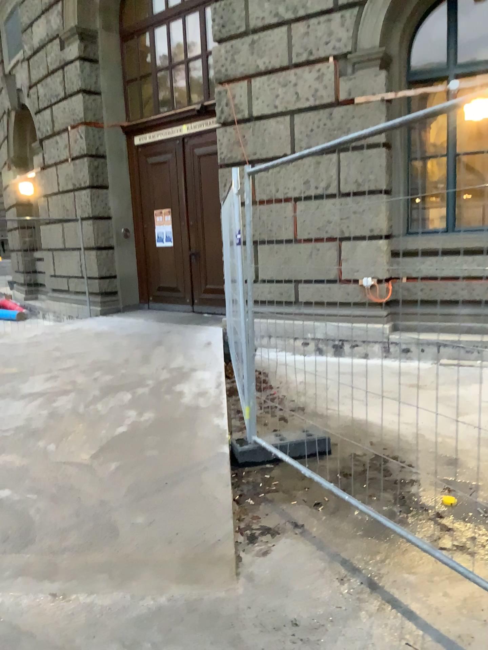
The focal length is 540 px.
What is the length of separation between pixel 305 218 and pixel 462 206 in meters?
1.04

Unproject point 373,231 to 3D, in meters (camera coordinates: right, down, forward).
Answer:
(0.60, -0.40, 2.46)

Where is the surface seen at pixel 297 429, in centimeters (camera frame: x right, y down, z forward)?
(37, 76, 368)

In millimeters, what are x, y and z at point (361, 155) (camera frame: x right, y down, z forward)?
(539, -746, 2465)

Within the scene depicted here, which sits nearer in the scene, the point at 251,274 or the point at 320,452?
the point at 320,452

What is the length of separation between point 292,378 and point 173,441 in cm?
112

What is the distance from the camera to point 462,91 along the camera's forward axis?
195 centimetres

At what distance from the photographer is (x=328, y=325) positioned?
2.86m

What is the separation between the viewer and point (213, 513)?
2.89 m

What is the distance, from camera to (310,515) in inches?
116

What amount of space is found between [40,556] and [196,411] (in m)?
1.97

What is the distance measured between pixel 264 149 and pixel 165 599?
96.8 inches

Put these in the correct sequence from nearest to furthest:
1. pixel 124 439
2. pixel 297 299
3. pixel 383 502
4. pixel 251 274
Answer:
pixel 383 502, pixel 297 299, pixel 251 274, pixel 124 439

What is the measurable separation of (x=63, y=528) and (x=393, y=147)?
95.8 inches

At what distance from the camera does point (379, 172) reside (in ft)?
7.82

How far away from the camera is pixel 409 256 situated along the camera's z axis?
2.28m

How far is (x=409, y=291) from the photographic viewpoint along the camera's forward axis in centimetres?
231

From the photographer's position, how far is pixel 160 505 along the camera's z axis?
297cm

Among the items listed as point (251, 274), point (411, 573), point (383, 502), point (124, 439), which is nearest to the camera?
point (411, 573)

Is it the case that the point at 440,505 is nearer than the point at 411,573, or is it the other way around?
the point at 411,573

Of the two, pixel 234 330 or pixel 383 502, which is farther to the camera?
pixel 234 330

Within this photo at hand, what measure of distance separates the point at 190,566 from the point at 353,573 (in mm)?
729

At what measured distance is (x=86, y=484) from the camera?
126 inches
